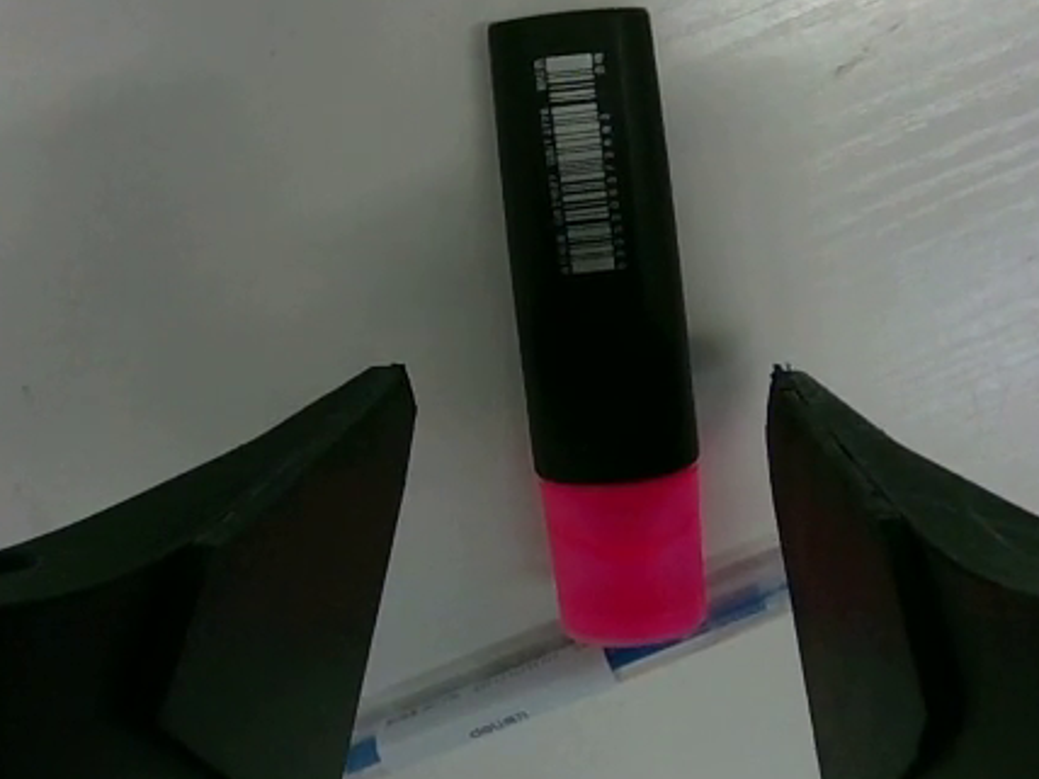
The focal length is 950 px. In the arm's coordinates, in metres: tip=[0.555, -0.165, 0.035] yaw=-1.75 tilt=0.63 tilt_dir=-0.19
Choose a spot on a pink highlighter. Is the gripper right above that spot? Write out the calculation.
Pink highlighter: at (595, 273)
Going straight down, the gripper lands at: (580, 388)
Gap right in the picture: about 0.003 m
Gap up in the picture: about 0.019 m
Picture right, in the arm's axes = (cos(yaw), sin(yaw)) = (cos(-1.75), sin(-1.75)) = (-0.178, -0.984)
Picture up, in the arm's axes = (-sin(yaw), cos(yaw)) = (0.984, -0.178)
Move = gap right * picture right + gap up * picture up = 0.003 * (-0.178, -0.984) + 0.019 * (0.984, -0.178) = (0.018, -0.006) m
New position = tip + move = (0.555, -0.165) + (0.018, -0.006) = (0.573, -0.171) m
Distance to move = sqrt(0.018^2 + (-0.006)^2) = 0.019 m
Lined up (within 0.02 m)? 0.019 < 0.02, so yes
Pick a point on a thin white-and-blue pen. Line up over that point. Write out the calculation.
Thin white-and-blue pen: at (447, 714)
Going straight down, the gripper lands at: (580, 388)
Gap right in the picture: about -0.028 m
Gap up in the picture: about -0.073 m
Picture right, in the arm's axes = (cos(yaw), sin(yaw)) = (cos(-1.75), sin(-1.75)) = (-0.178, -0.984)
Picture up, in the arm's axes = (-sin(yaw), cos(yaw)) = (0.984, -0.178)
Move = gap right * picture right + gap up * picture up = -0.028 * (-0.178, -0.984) + (-0.073) * (0.984, -0.178) = (-0.067, 0.041) m
New position = tip + move = (0.555, -0.165) + (-0.067, 0.041) = (0.488, -0.124) m
Distance to move = sqrt((-0.067)^2 + 0.041^2) = 0.079 m
Already lined up (within 0.02 m)? 0.079 >= 0.02, so no
